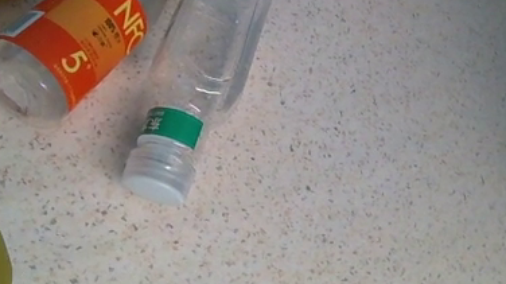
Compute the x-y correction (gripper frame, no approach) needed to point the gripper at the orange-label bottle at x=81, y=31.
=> Left: 0.103 meters, down: 0.042 meters.
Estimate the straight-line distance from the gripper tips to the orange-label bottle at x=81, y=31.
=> 0.226 meters.
